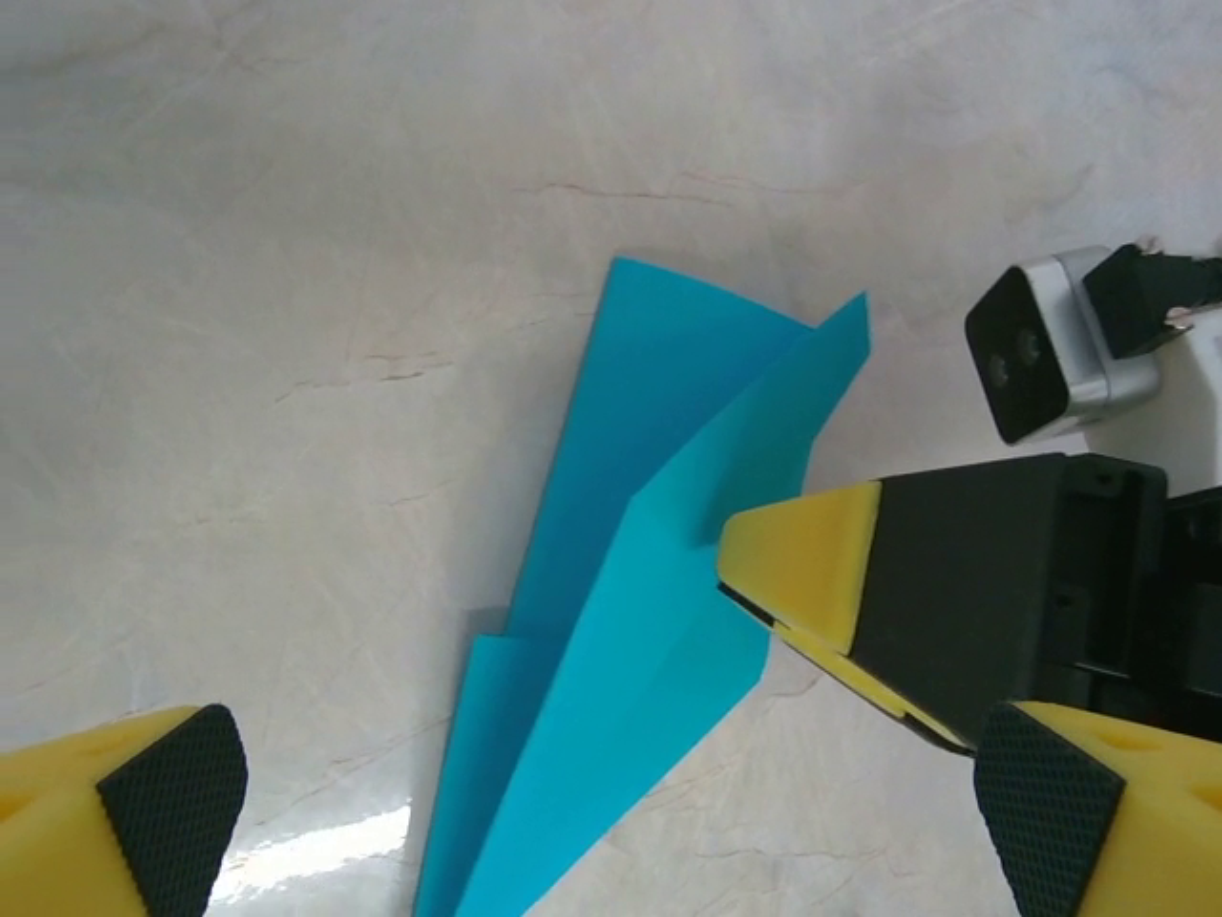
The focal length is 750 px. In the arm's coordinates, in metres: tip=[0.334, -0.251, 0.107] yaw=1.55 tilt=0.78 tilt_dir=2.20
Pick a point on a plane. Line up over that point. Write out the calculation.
Plane: pixel (650, 631)
Where the gripper would land: (352, 621)
Offset right in the image ≈ 0.074 m
Offset up in the image ≈ -0.011 m
Image right, in the arm's axes = (cos(yaw), sin(yaw)) = (cos(1.55), sin(1.55)) = (0.021, 1.000)
Image up, in the arm's axes = (-sin(yaw), cos(yaw)) = (-1.000, 0.021)
Move = offset right × image right + offset up × image up = 0.074 × (0.021, 1.000) + (-0.011) × (-1.000, 0.021) = (0.013, 0.074) m
New position = tip + move = (0.334, -0.251) + (0.013, 0.074) = (0.347, -0.177) m
Distance to move = √(0.013² + 0.074²) = 0.075 m
Lined up to begin with (within 0.02 m)? 0.075 ≥ 0.02, so no
